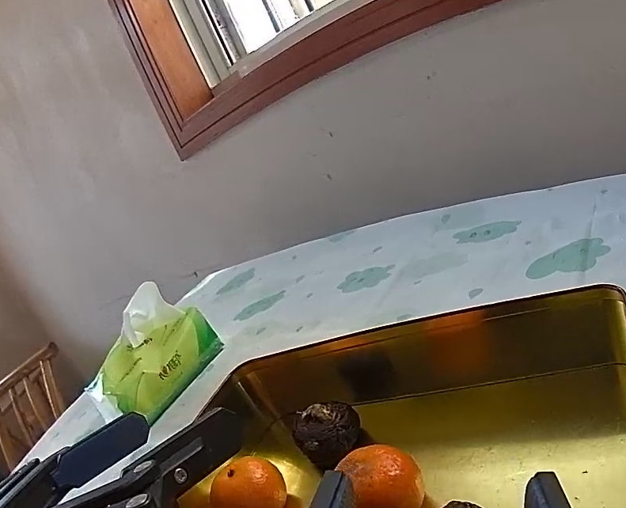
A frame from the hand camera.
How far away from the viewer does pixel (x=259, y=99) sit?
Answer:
79.8 cm from the camera.
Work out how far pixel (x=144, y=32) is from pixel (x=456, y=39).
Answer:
It's about 64.0 cm.
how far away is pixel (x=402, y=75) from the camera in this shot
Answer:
Maybe 64.0 cm.
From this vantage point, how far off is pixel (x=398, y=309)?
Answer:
I'd estimate 38.4 cm.
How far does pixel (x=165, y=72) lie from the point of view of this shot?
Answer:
91.6 cm, roughly.
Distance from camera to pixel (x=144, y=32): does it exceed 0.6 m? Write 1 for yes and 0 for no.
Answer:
1
